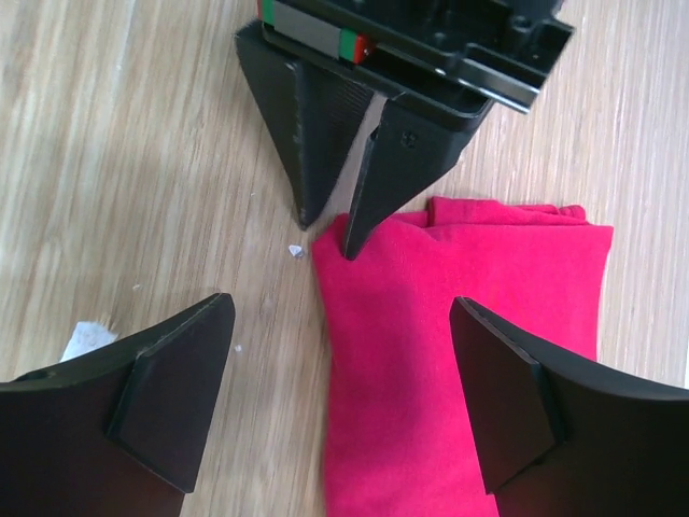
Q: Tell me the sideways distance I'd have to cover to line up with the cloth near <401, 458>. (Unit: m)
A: Right 0.026 meters
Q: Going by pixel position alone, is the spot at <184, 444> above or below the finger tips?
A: Below
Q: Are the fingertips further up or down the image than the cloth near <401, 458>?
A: Up
